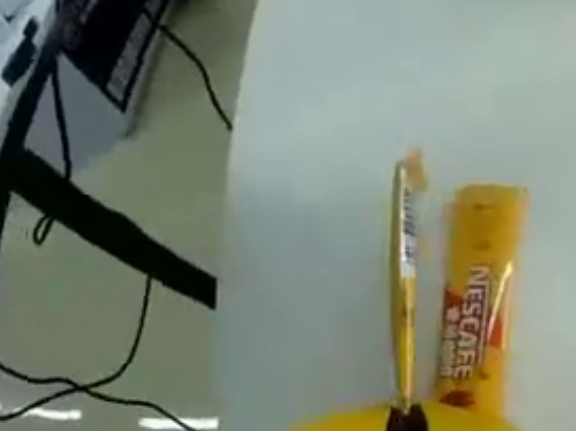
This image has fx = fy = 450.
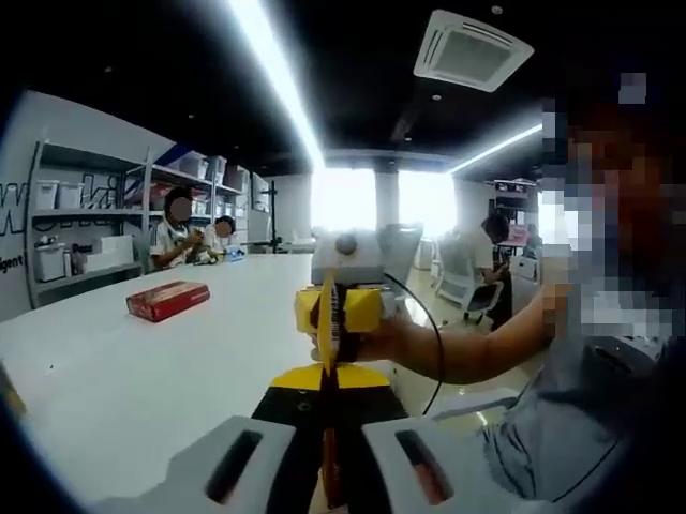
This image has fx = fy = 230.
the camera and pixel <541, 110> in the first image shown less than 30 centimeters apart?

yes

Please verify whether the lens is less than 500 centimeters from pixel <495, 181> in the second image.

yes

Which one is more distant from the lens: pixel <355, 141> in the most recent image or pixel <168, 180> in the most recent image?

pixel <355, 141> in the most recent image

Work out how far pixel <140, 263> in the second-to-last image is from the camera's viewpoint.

43.2 centimeters

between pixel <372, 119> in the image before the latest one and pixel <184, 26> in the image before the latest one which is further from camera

pixel <184, 26> in the image before the latest one

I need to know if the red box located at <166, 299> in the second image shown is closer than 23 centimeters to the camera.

no

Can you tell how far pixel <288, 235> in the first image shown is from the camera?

20.2 centimeters

